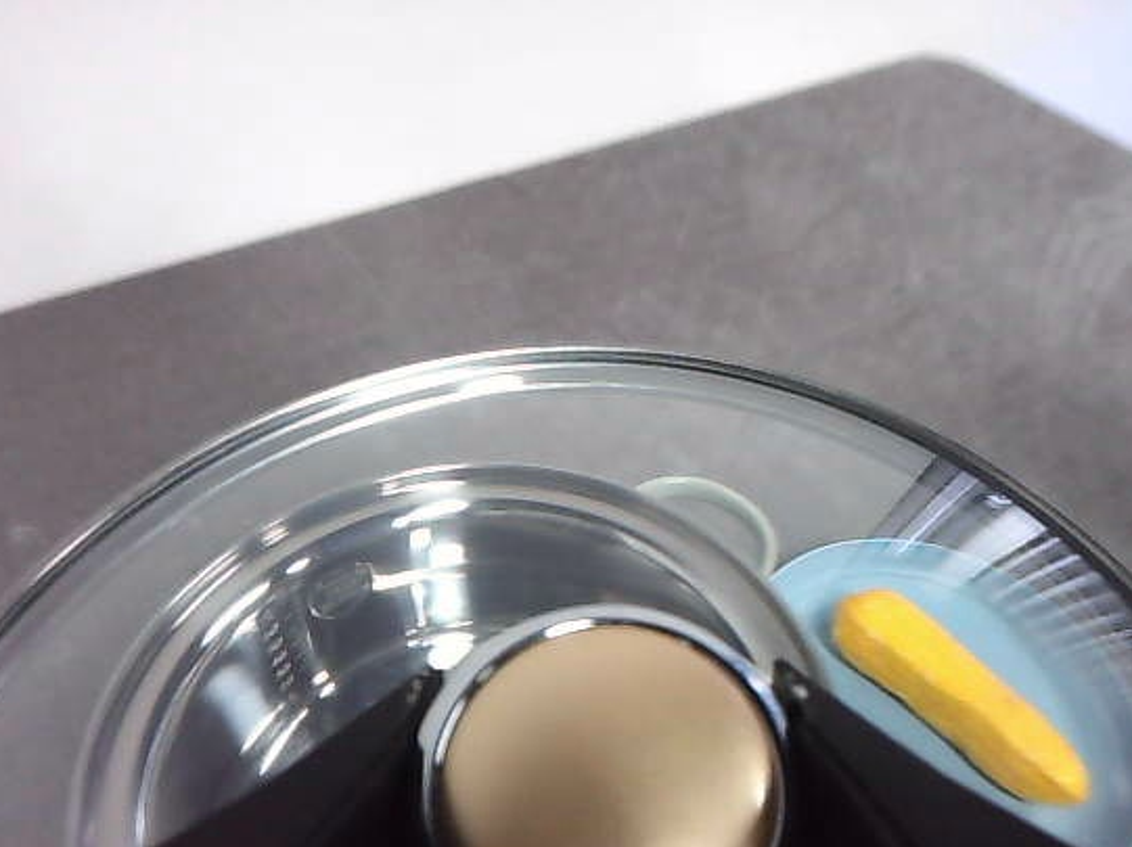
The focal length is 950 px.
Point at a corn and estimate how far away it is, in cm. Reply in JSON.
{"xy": [959, 695], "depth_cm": 45.1}
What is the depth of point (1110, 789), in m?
0.443
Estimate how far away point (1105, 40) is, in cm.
121.1
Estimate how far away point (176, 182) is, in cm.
64.9
